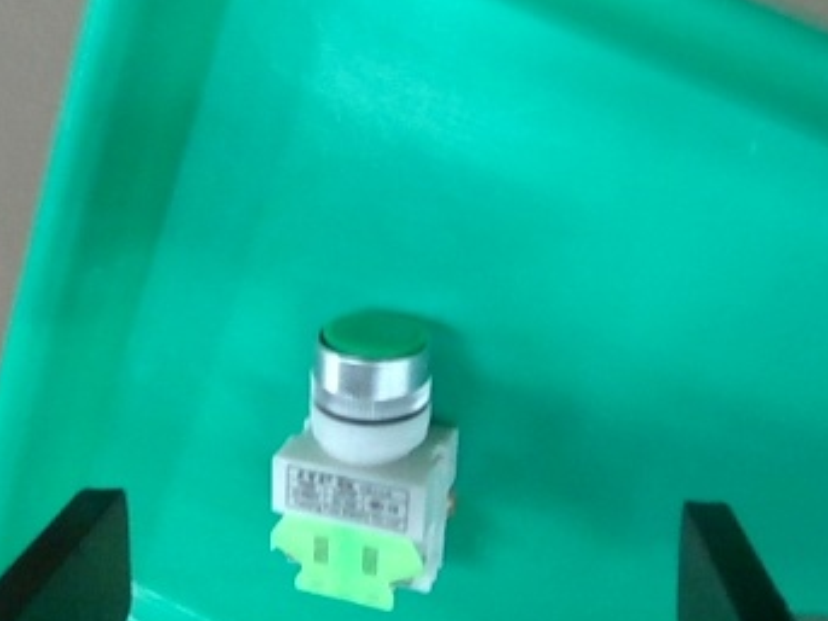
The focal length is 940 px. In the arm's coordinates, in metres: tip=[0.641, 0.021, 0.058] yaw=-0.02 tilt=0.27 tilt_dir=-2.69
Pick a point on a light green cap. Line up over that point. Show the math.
Light green cap: pixel (365, 448)
Spot straight below the gripper: (486, 400)
Error right in the picture ≈ -0.021 m
Error up in the picture ≈ -0.001 m
Picture right, in the arm's axes = (cos(yaw), sin(yaw)) = (cos(-0.02), sin(-0.02)) = (1.000, -0.020)
Picture up, in the arm's axes = (-sin(yaw), cos(yaw)) = (0.020, 1.000)
Move = error right × picture right + error up × picture up = -0.021 × (1.000, -0.020) + (-0.001) × (0.020, 1.000) = (-0.021, -0.001) m
Target = tip + move = (0.641, 0.021) + (-0.021, -0.001) = (0.620, 0.020) m
Distance to move = √((-0.021)² + (-0.001)²) = 0.021 m
Lined up before moving (within 0.02 m)? 0.021 ≥ 0.02, so no
